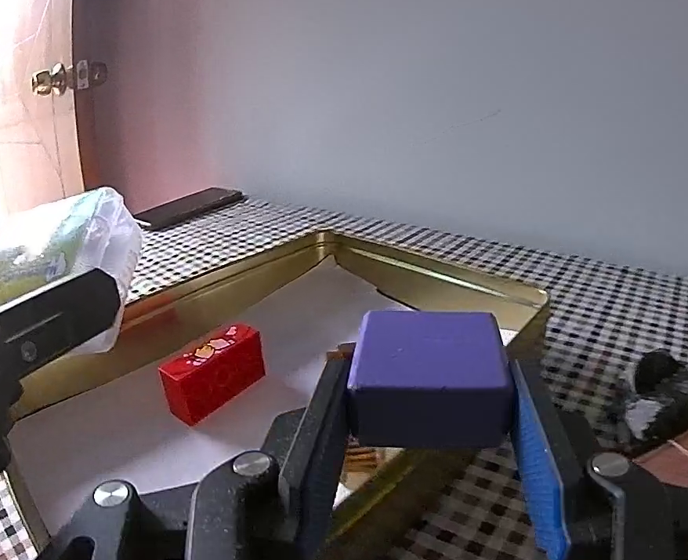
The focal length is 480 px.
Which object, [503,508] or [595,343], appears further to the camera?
[595,343]

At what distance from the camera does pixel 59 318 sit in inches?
4.38

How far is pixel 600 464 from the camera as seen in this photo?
0.225ft

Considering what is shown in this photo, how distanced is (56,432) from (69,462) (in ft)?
0.091

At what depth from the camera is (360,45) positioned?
1.670ft

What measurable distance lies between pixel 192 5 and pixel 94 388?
63.6 cm

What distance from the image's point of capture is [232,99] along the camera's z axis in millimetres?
663

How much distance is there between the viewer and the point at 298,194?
0.645 m

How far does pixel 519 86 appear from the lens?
0.421 metres

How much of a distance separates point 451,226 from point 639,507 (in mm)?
482

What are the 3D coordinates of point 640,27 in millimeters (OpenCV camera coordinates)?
(259, -226, 327)

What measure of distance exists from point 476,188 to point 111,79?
795mm

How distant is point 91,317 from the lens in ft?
0.403

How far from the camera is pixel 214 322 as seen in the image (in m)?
0.322

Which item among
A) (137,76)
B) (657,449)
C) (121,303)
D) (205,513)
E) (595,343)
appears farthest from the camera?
(137,76)

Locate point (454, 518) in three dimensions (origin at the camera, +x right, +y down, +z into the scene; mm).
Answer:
(44, 104, 186)

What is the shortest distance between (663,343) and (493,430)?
0.260m

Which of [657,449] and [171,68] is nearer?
[657,449]

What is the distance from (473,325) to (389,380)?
3.0 cm

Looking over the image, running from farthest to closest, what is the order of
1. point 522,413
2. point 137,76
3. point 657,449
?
point 137,76 > point 657,449 > point 522,413

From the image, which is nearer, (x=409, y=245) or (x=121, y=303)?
(x=121, y=303)

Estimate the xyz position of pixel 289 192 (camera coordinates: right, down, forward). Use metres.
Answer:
(-0.077, -0.119, 0.655)

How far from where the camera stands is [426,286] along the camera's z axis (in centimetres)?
32.9
